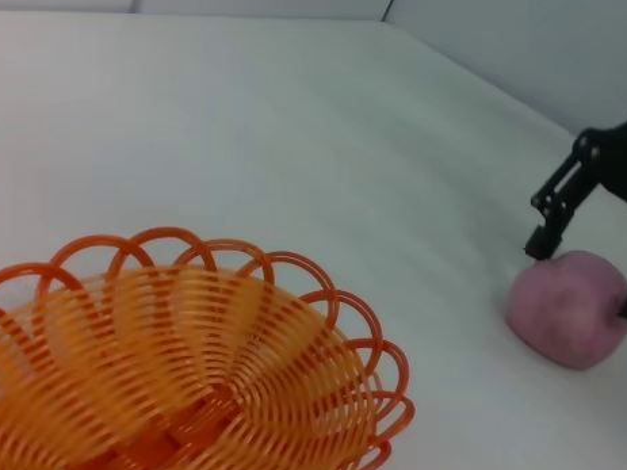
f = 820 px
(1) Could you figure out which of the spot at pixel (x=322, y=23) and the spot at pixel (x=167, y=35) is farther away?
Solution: The spot at pixel (x=322, y=23)
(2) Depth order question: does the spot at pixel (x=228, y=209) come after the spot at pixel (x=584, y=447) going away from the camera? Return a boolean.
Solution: True
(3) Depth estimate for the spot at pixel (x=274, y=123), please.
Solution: 55.8 centimetres
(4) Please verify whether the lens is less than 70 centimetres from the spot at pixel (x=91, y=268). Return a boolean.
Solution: True
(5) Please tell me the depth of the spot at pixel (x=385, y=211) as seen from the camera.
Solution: 51.3 centimetres
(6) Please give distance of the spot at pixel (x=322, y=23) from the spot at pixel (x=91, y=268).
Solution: 51.0 centimetres
